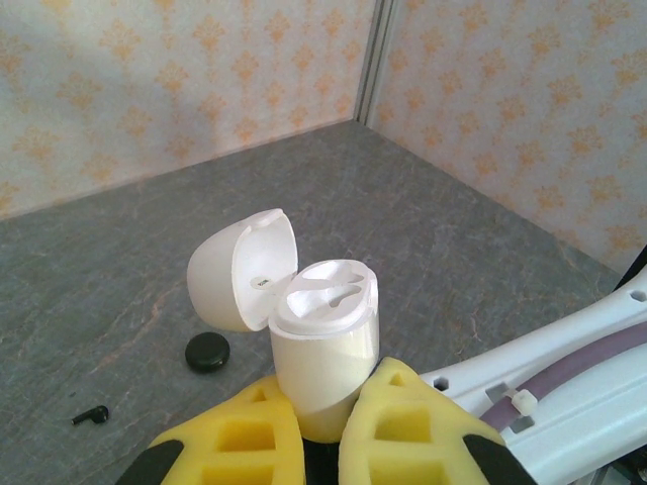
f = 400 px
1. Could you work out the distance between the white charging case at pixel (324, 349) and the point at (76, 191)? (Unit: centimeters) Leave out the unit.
70.0
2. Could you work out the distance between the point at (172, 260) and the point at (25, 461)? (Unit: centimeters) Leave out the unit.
27.5
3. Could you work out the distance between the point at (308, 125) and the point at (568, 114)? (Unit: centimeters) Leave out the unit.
52.2
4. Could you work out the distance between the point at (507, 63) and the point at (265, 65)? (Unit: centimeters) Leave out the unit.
45.6
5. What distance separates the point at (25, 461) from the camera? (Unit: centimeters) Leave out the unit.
35.8
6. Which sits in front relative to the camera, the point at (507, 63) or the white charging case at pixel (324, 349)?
white charging case at pixel (324, 349)
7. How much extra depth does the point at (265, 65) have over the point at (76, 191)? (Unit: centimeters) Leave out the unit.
11.5
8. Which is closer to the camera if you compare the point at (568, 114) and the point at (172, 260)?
point at (172, 260)
